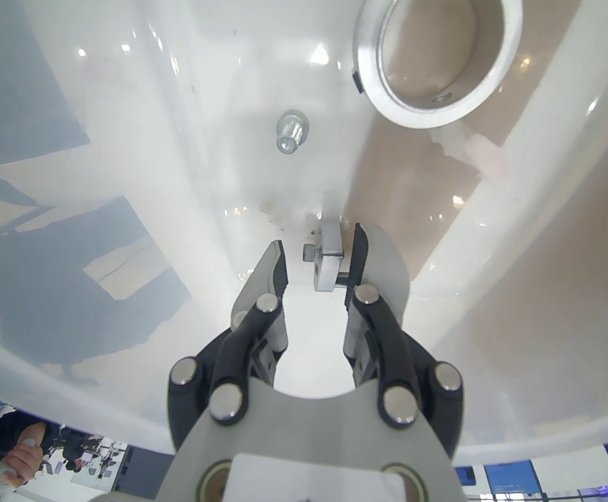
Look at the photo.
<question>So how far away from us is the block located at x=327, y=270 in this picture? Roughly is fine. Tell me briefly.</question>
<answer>About 120 mm from the camera.</answer>
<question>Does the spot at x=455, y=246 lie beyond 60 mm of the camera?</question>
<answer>yes</answer>
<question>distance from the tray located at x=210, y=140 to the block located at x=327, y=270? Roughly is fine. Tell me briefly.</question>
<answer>Somewhere around 82 mm.</answer>
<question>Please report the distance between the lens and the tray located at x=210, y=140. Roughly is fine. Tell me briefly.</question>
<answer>Depth: 102 mm.</answer>
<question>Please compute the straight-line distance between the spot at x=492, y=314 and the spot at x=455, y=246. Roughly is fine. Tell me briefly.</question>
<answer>Looks like 68 mm.</answer>
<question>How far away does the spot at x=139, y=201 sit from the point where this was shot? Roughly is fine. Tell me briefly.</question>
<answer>124 mm, roughly.</answer>
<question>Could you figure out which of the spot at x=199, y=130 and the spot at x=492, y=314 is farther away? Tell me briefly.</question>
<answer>Looks like the spot at x=492, y=314.</answer>
